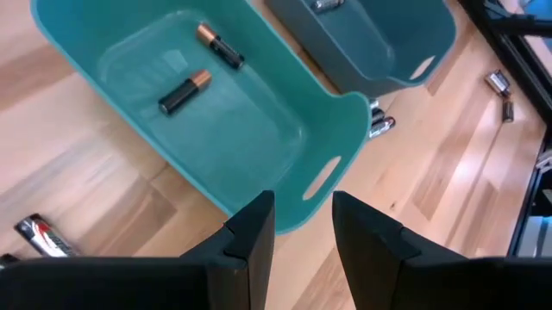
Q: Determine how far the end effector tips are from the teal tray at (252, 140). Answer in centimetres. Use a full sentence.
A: The distance separating the teal tray at (252, 140) from the fingertips is 15.5 cm.
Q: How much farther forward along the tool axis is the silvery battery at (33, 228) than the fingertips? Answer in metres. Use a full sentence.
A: The fingertips would draw level with the silvery battery at (33, 228) after a forward move of 0.050 m.
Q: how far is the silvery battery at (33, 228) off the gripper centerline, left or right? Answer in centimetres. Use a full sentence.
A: I need to move sideways to line up with the silvery battery at (33, 228), and the move is 16.4 cm left.
